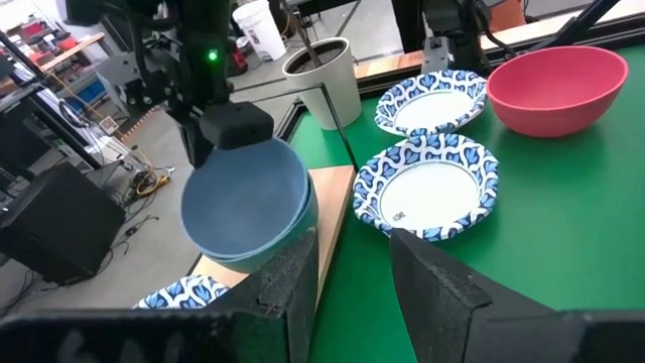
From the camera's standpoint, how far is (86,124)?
2986mm

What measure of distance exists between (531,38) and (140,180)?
117.65 inches

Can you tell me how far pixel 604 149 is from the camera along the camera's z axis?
389 millimetres

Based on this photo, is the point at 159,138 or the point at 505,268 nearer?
the point at 505,268

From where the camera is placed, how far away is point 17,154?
3162mm

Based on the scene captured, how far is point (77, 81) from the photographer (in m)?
3.51

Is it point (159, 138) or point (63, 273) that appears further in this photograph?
point (159, 138)

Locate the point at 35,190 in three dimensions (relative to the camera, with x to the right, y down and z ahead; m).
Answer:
(-1.733, 0.033, 1.933)

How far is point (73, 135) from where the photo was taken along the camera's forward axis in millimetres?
2951

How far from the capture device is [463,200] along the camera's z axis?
408 mm

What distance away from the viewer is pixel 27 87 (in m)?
2.59

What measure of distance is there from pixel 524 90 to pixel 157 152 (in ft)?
10.90

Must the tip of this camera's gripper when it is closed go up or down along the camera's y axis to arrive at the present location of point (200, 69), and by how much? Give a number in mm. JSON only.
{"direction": "up", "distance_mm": 125}

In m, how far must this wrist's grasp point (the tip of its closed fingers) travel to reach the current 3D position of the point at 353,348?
0.27

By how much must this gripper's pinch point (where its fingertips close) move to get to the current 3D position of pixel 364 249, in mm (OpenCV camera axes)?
(40, 64, 309)

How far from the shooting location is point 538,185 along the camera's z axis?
388 mm

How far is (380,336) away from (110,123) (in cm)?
394.1

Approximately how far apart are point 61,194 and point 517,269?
2500 millimetres

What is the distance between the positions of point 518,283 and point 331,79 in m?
0.42

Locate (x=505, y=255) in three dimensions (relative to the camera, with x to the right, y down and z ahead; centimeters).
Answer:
(19.1, 7.5, 34.5)

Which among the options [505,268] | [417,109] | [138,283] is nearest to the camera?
[505,268]

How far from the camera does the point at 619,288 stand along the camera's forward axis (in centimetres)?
28.5

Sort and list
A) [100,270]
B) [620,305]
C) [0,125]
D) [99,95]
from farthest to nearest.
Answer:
[99,95] > [0,125] > [100,270] > [620,305]

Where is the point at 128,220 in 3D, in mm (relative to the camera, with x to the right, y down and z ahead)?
(-1494, 271, 2460)

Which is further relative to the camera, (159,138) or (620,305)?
(159,138)

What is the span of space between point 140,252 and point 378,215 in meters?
2.12

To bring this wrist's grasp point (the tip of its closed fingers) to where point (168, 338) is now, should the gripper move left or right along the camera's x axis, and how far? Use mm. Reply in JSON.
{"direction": "left", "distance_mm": 27}
